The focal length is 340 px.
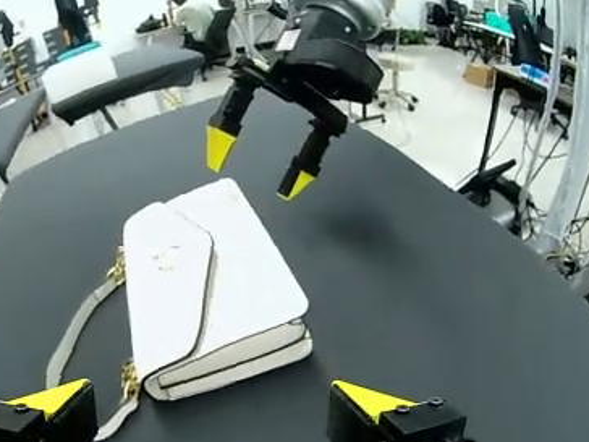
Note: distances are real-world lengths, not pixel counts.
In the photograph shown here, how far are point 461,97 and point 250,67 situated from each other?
3661mm

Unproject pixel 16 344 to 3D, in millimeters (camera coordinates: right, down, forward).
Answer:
(-302, 131, 268)

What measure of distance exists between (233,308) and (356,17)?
287mm

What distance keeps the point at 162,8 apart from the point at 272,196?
17.317 ft

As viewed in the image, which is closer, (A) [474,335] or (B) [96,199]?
(A) [474,335]

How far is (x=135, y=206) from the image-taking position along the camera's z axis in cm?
45.8

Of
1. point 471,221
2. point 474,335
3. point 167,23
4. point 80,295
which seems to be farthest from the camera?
point 167,23

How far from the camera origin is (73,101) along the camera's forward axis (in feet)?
3.89

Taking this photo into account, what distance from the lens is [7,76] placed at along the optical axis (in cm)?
338.8

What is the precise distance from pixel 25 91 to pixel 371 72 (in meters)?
5.22

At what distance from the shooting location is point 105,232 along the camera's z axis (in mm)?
415

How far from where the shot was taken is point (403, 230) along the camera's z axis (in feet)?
1.29

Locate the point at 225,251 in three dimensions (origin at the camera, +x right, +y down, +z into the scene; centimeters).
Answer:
(-5.9, 2.6, 29.1)

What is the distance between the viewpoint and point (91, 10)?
3.943 feet

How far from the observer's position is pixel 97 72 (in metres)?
1.26

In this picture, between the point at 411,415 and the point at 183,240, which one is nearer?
the point at 411,415

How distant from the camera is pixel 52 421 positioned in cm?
5.8

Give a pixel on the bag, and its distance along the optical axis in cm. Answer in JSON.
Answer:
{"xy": [211, 280], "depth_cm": 26.4}
